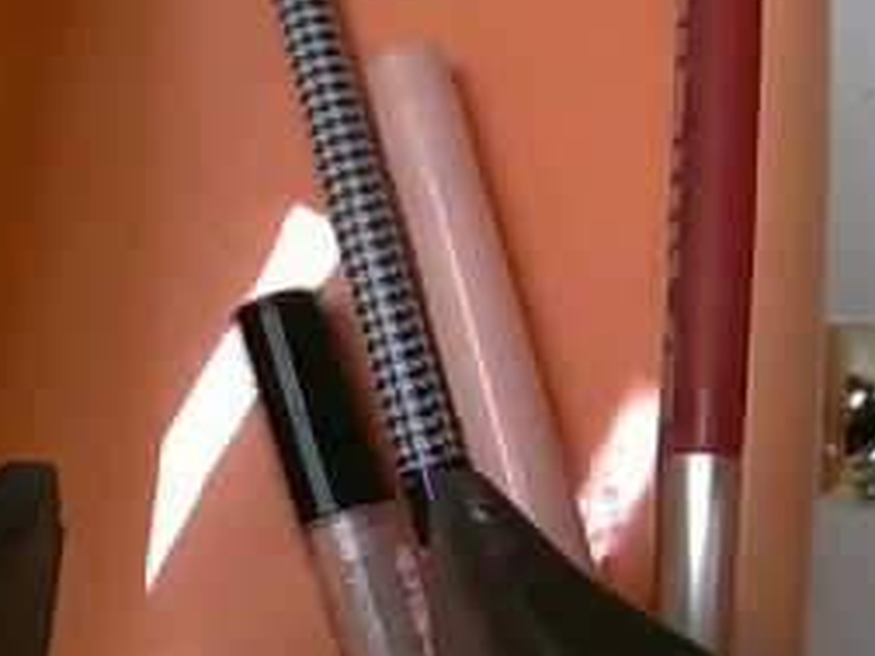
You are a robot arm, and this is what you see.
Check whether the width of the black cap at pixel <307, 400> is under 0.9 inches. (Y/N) Y
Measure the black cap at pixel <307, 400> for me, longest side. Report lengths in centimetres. Somewhere around 3.3 centimetres.
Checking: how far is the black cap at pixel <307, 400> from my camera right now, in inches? About 7.6 inches.
